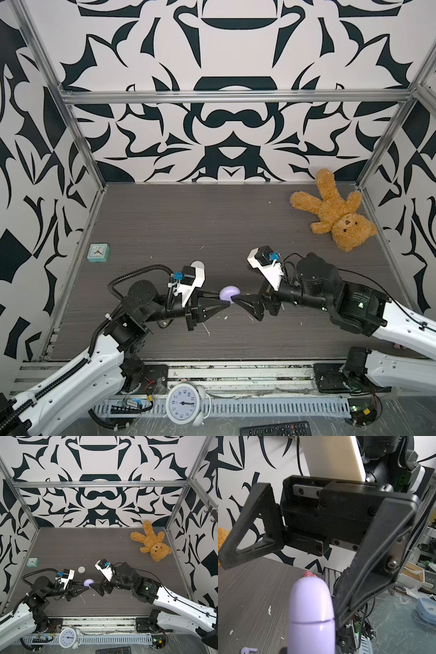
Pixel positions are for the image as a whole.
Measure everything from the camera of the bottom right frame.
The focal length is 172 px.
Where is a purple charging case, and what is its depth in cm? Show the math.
Location: (310, 634)
Edges: (288, 631), (335, 634)
Apparent size = √((335 - 288)² + (634 - 631)²) = 47 px
True size ≈ 1.9 cm
Depth = focal length × true size / apparent size = 172 × 1.9 / 47 = 7.0 cm
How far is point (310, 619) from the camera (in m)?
0.067
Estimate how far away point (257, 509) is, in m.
0.146
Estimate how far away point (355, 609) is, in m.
0.107
